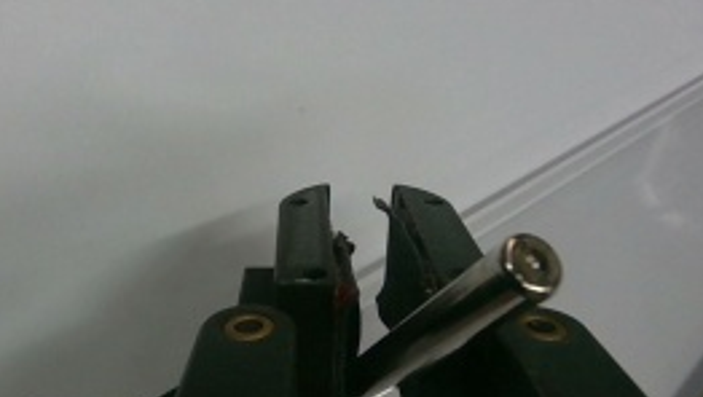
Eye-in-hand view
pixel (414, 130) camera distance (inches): 6.3
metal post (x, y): (462, 309)
